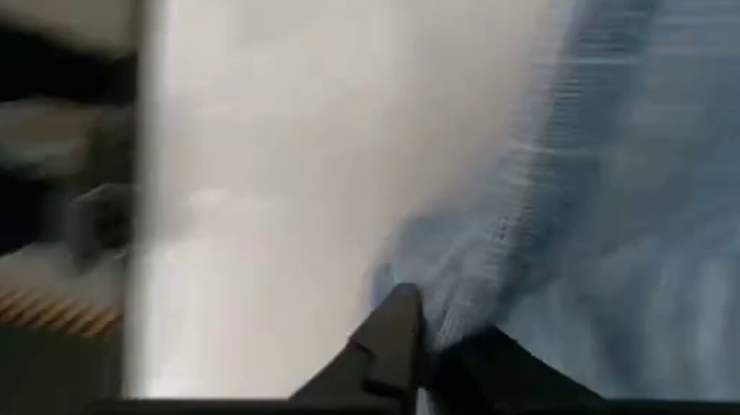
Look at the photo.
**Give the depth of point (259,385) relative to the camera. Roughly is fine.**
318 mm.

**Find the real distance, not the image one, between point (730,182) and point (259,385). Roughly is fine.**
292 mm.

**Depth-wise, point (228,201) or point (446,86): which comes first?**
Point (446,86).

